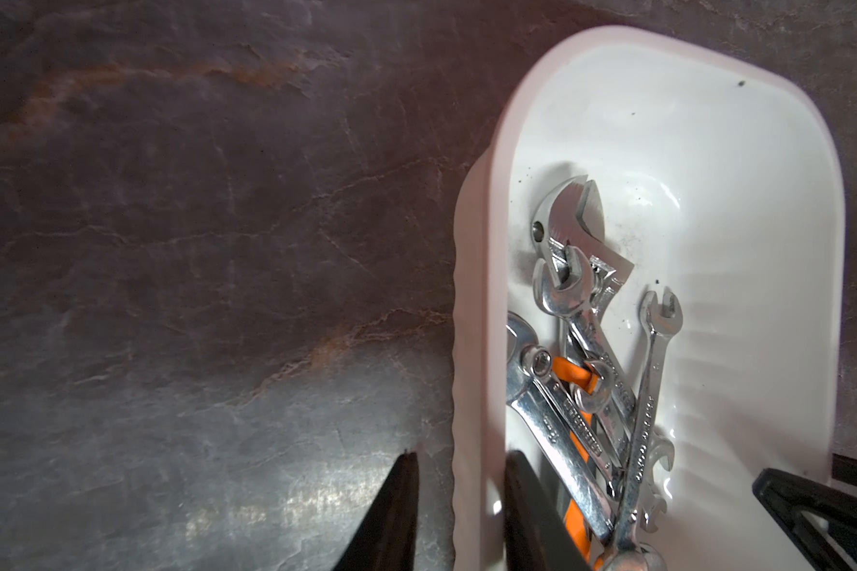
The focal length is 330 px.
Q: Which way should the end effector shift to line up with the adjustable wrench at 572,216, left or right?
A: To grasp the adjustable wrench at 572,216, the jaws have to slide right.
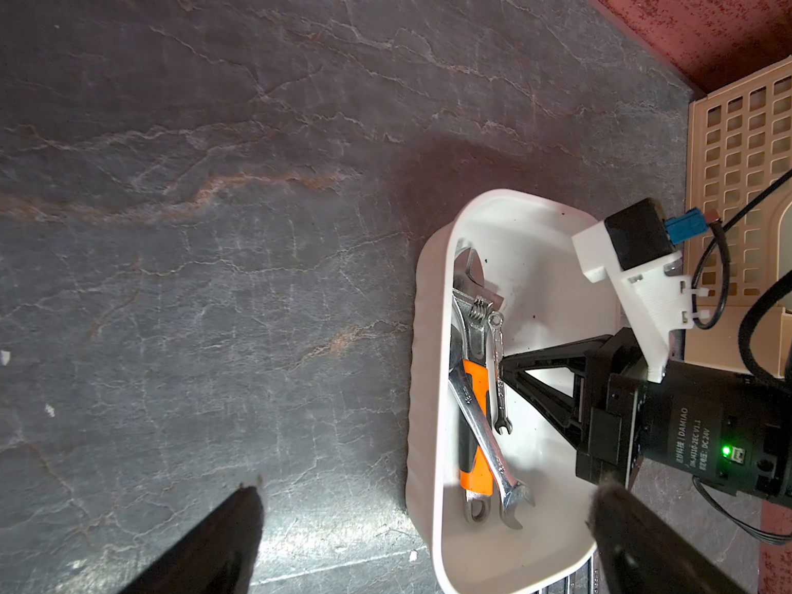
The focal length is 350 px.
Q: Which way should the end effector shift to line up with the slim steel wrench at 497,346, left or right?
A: To grasp the slim steel wrench at 497,346, the jaws have to slide right.
